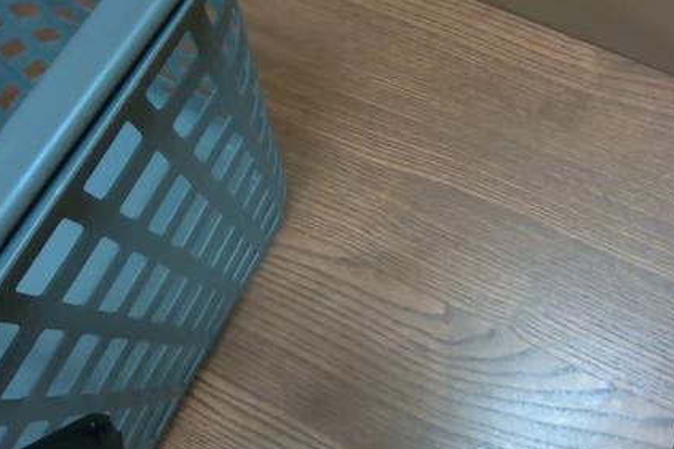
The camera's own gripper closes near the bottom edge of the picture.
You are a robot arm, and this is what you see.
Operator: what is distance of the grey basket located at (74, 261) to the camera
Use a full sentence.
Robot: The distance from the camera to the grey basket is 16.4 cm.
Operator: The grey basket, left or right of the fingertips, and how much? Use a full sentence.
Robot: To be in line with the grey basket, the fingertips should slide 10.0 cm to the left.
